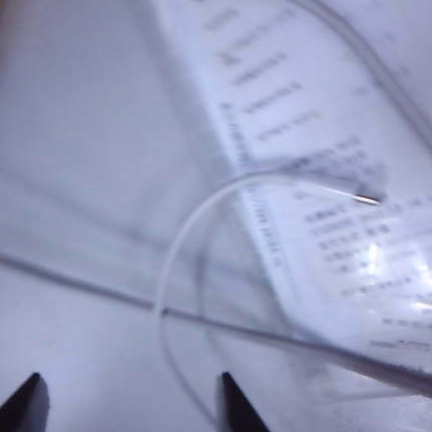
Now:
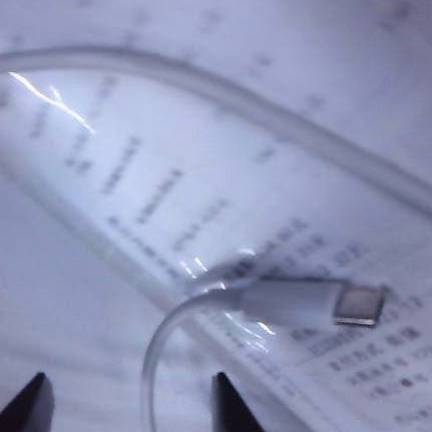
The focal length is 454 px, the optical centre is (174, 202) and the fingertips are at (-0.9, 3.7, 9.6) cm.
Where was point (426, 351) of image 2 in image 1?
[388, 243]
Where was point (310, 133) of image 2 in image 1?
[396, 88]
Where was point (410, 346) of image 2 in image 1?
[379, 238]
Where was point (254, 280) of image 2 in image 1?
[305, 172]
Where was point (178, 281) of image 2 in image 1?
[246, 163]
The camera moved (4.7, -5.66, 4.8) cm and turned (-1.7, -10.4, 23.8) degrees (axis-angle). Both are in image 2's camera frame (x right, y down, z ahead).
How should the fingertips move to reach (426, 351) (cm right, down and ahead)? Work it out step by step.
In image 1: (388, 243)
Lens distortion: small
Without the rotation = (388, 243) rotated by (1.7, 10.4, -23.8) degrees = (493, 115)
Disparity in y = 115 - 351 = -236 px
Pixels from centre = 115 - 202 = -87 px
Depth = (focal length · move down - pixels from centre · move ahead) / disparity = (454 · (-5.66) - (-87) · 4.8) / (-236) = (-2569.64 - (-417.6)) / (-236) = -2152.04 / (-236) = 9.1 cm
Right of the camera = (x - centre x) · depth / focal length = (426 - 174) · 9.1 / 454 = 5.1 cm
Down from the camera = (y - centre y) · depth / focal length = (351 - 202) · 9.1 / 454 = 3.0 cm
Offset = (right, down, depth) - fingertips = (5.1, 3.0, 9.1) - (-0.9, 3.7, 9.6) = (6.0, -0.7, -0.5) cm
Between the fingers? no
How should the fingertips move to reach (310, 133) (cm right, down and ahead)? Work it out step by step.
In image 1: (396, 88)
Lens distortion: small
Without the rotation = (396, 88) rotated by (1.7, 10.4, -23.8) degrees = (431, -46)
Disparity in y = -46 - 133 = -179 px
Pixels from centre = -46 - 202 = -248 px
Depth = (focal length · move down - pixels from centre · move ahead) / disparity = (454 · (-5.66) - (-248) · 4.8) / (-179) = (-2569.64 - (-1190.4)) / (-179) = -1379.24 / (-179) = 7.7 cm
Right of the camera = (x - centre x) · depth / focal length = (310 - 174) · 7.7 / 454 = 2.3 cm
Down from the camera = (y - centre y) · depth / focal length = (133 - 202) · 7.7 / 454 = -1.2 cm
Offset = (right, down, depth) - fingertips = (2.3, -1.2, 7.7) - (-0.9, 3.7, 9.6) = (3.2, -4.9, -1.9) cm
Between the fingers? no
